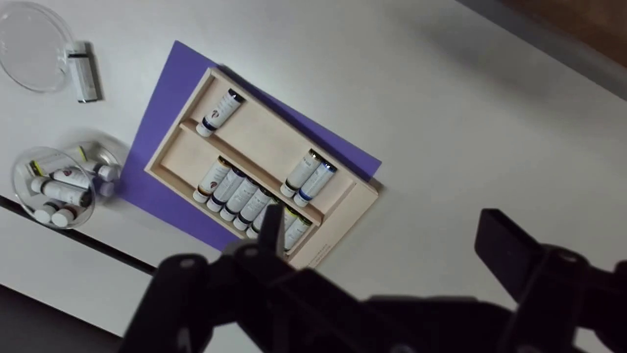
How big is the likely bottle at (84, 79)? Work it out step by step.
Real span ~ 7.9 cm
Opposite edges: (76, 42), (89, 101)
Span in the image = sqrt((89 - 76)**2 + (101 - 42)**2) = 60 px
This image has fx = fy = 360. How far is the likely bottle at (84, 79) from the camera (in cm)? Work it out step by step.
Depth = focal length * real span / span in the image = 360 * 7.9 / 60 = 47.4 cm
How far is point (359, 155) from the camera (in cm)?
52.4
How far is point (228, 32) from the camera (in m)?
0.478
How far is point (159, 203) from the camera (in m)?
0.565
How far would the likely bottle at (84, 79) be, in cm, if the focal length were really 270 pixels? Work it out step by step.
Depth = focal length * real span / span in the image = 270 * 7.9 / 60 = 35.5 cm
